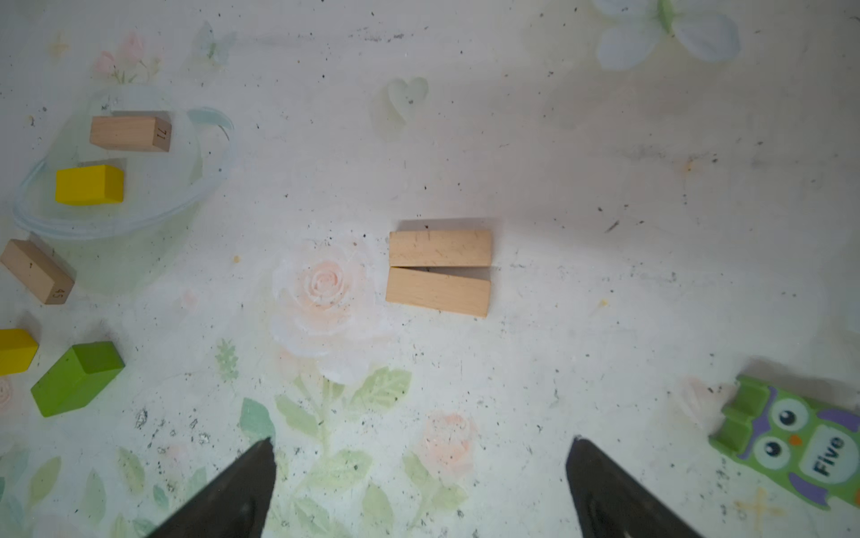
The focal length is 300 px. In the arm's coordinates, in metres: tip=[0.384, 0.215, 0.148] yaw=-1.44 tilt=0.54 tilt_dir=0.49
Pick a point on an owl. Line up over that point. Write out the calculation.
Owl: pixel (775, 421)
Where the gripper would land: (457, 362)
Gap right in the image ≈ 0.188 m
Gap up in the image ≈ -0.022 m
Image right, in the arm's axes = (cos(yaw), sin(yaw)) = (cos(-1.44), sin(-1.44)) = (0.130, -0.991)
Image up, in the arm's axes = (-sin(yaw), cos(yaw)) = (0.991, 0.130)
Move = gap right · image right + gap up · image up = 0.188 · (0.130, -0.991) + (-0.022) · (0.991, 0.130) = (0.003, -0.189) m
Target = tip + move = (0.384, 0.215) + (0.003, -0.189) = (0.387, 0.026) m
Distance to move = √(0.003² + (-0.189)²) = 0.189 m
Lined up already (within 0.02 m)? 0.189 ≥ 0.02, so no
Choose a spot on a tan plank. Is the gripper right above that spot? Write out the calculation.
Tan plank: pixel (416, 288)
Where the gripper would land: (457, 362)
Gap right in the image ≈ -0.028 m
Gap up in the image ≈ 0.051 m
Image right, in the arm's axes = (cos(yaw), sin(yaw)) = (cos(-1.44), sin(-1.44)) = (0.130, -0.991)
Image up, in the arm's axes = (-sin(yaw), cos(yaw)) = (0.991, 0.130)
Move = gap right · image right + gap up · image up = -0.028 · (0.130, -0.991) + 0.051 · (0.991, 0.130) = (0.047, 0.034) m
Target = tip + move = (0.384, 0.215) + (0.047, 0.034) = (0.431, 0.249) m
Distance to move = √(0.047² + 0.034²) = 0.058 m
Lined up (within 0.02 m)? 0.058 ≥ 0.02, so no
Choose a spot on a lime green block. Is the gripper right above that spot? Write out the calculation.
Lime green block: pixel (88, 365)
Where the gripper would land: (457, 362)
Gap right in the image ≈ -0.319 m
Gap up in the image ≈ -0.008 m
Image right, in the arm's axes = (cos(yaw), sin(yaw)) = (cos(-1.44), sin(-1.44)) = (0.130, -0.991)
Image up, in the arm's axes = (-sin(yaw), cos(yaw)) = (0.991, 0.130)
Move = gap right · image right + gap up · image up = -0.319 · (0.130, -0.991) + (-0.008) · (0.991, 0.130) = (-0.049, 0.315) m
Target = tip + move = (0.384, 0.215) + (-0.049, 0.315) = (0.335, 0.530) m
Distance to move = √((-0.049)² + 0.315²) = 0.319 m
Lined up (within 0.02 m)? 0.319 ≥ 0.02, so no
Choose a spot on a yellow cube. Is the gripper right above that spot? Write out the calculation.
Yellow cube: pixel (91, 185)
Where the gripper would land: (457, 362)
Gap right in the image ≈ -0.339 m
Gap up in the image ≈ 0.144 m
Image right, in the arm's axes = (cos(yaw), sin(yaw)) = (cos(-1.44), sin(-1.44)) = (0.130, -0.991)
Image up, in the arm's axes = (-sin(yaw), cos(yaw)) = (0.991, 0.130)
Move = gap right · image right + gap up · image up = -0.339 · (0.130, -0.991) + 0.144 · (0.991, 0.130) = (0.099, 0.355) m
Target = tip + move = (0.384, 0.215) + (0.099, 0.355) = (0.483, 0.570) m
Distance to move = √(0.099² + 0.355²) = 0.369 m
Lined up (within 0.02 m)? 0.369 ≥ 0.02, so no
